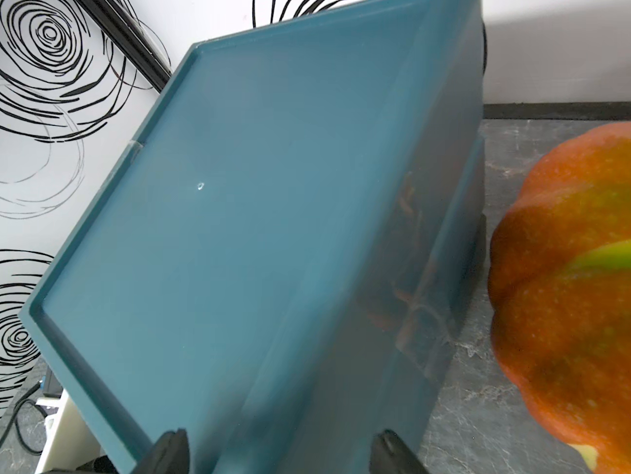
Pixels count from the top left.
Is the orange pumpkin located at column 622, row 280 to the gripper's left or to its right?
Looks like right.
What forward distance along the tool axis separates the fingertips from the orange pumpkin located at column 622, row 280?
Close to 6.0 centimeters.
